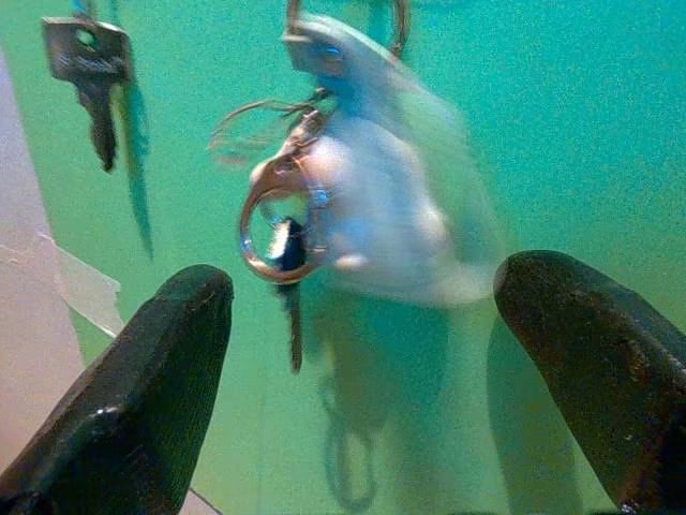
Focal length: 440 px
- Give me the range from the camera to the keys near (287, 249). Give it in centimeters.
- 10.1 centimeters.
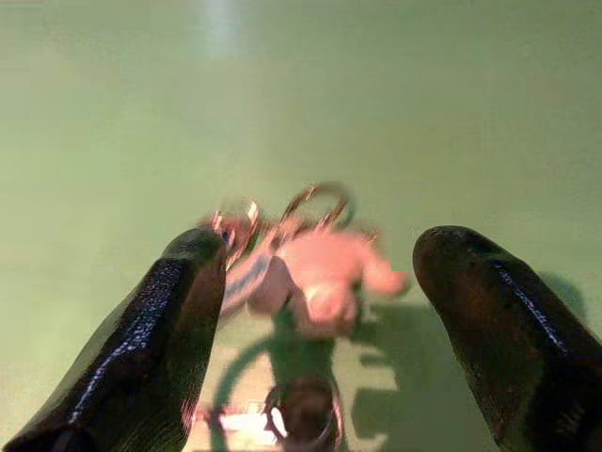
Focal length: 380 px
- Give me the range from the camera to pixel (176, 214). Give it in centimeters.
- 16.9 centimeters.
